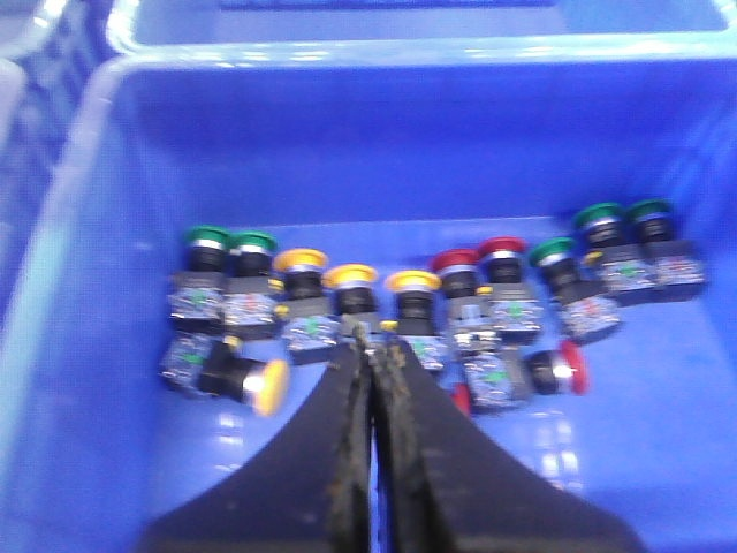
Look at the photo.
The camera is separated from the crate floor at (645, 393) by 40.0 cm.
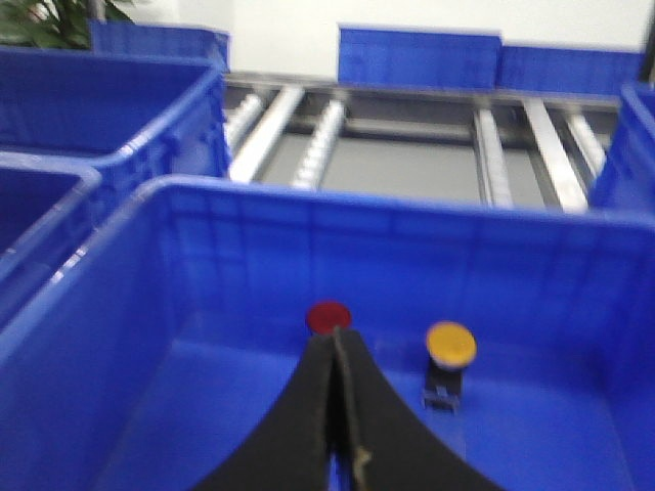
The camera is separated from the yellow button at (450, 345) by 38.2 cm.
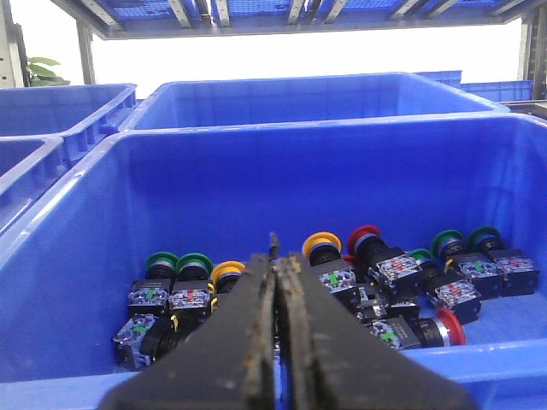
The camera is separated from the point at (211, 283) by 40.5 cm.
